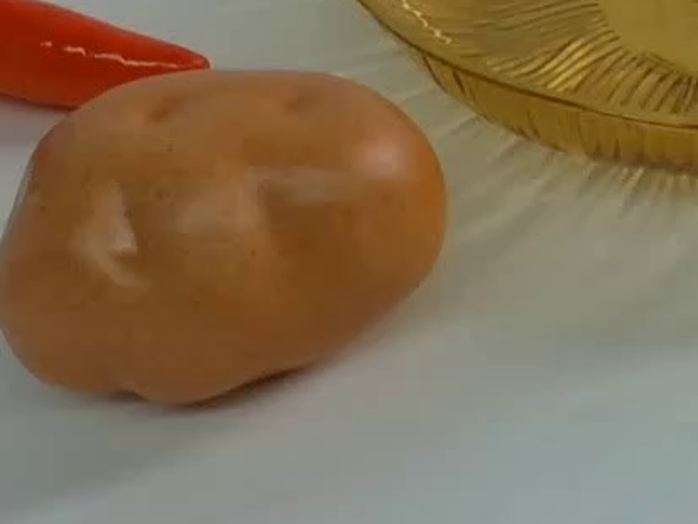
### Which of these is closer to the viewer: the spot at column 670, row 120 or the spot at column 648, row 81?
The spot at column 670, row 120.

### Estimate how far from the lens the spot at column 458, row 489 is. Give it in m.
0.296 meters.

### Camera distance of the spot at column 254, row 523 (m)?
0.297 meters.

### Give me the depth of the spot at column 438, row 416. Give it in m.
0.313 meters.

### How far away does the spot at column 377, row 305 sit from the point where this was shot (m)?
0.313 meters.

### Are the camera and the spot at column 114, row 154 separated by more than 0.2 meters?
Yes.

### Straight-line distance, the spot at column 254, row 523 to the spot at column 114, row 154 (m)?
0.076 meters.

